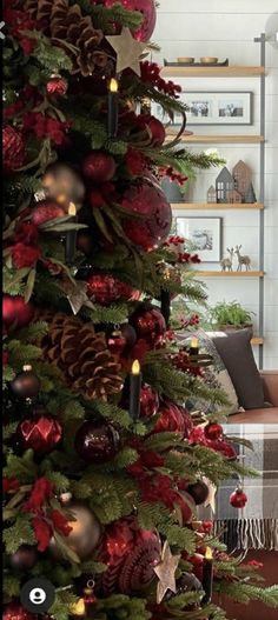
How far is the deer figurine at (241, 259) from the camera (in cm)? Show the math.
Edge pixels: (237, 245), (240, 270)
True span: about 16.7 cm
Span in pixels = sqrt((240 - 237)^2 + (270 - 245)^2) = 25 px
Focal length: about 1020 px
Distance from the camera = focal length * true span / span in pixels = 1020 * 16.7 / 25 = 681.4 cm
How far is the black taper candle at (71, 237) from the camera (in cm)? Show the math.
Edge pixels: (73, 203), (68, 264)
True span: about 8.6 cm
Span in pixels = sqrt((73 - 68)^2 + (264 - 203)^2) = 61 px
Distance from the camera = focal length * true span / span in pixels = 1020 * 8.6 / 61 = 143.8 cm
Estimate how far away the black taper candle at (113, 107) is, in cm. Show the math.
Edge pixels: (113, 78), (112, 137)
True span: about 8.6 cm
Span in pixels = sqrt((113 - 112)^2 + (137 - 78)^2) = 59 px
Distance from the camera = focal length * true span / span in pixels = 1020 * 8.6 / 59 = 148.7 cm
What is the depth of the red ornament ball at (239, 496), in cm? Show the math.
Edge pixels: (238, 487), (238, 509)
True span: about 4.9 cm
Span in pixels = 509 - 487 = 22 px
Distance from the camera = focal length * true span / span in pixels = 1020 * 4.9 / 22 = 227.2 cm
